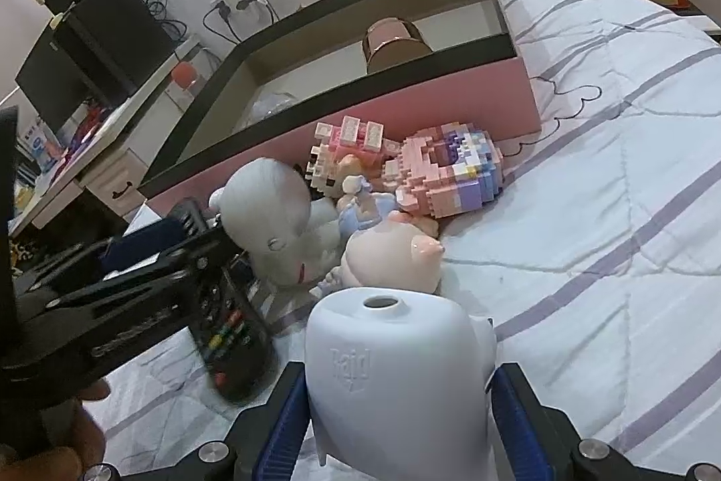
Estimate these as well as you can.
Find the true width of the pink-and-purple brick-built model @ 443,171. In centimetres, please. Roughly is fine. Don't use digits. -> Six centimetres
